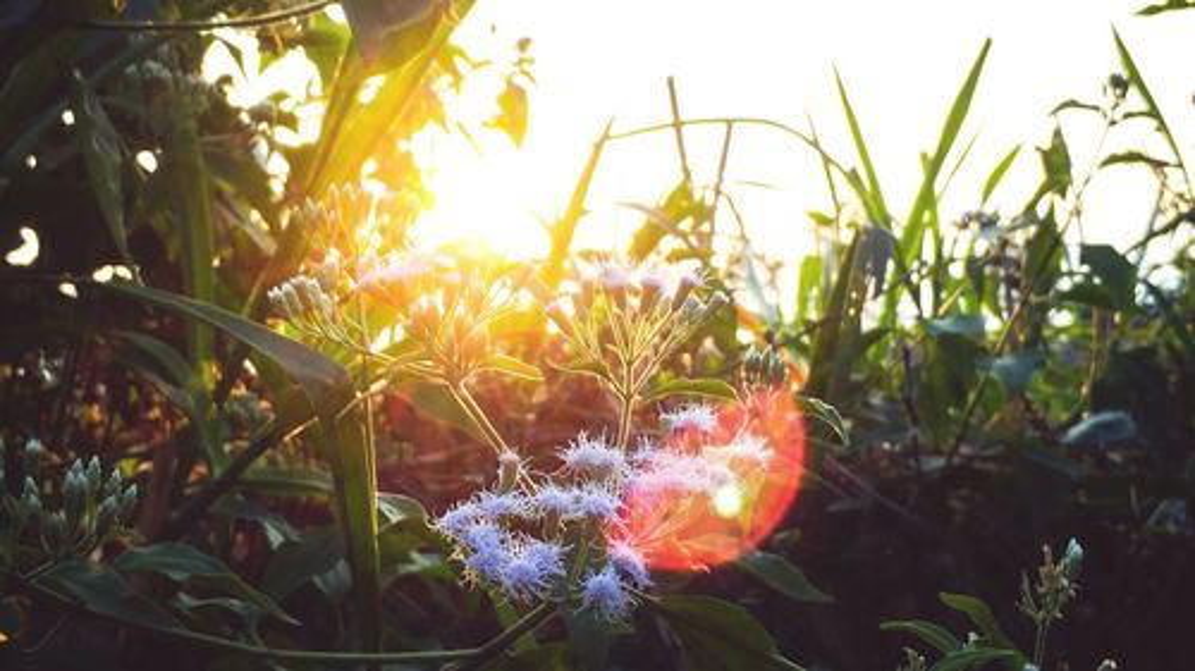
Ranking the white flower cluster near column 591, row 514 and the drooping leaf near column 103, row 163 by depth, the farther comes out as the drooping leaf.
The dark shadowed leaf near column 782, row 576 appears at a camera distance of 50.7cm.
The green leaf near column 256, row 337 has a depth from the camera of 47.5cm.
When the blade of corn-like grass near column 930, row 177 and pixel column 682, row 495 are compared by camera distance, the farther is the blade of corn-like grass near column 930, row 177.
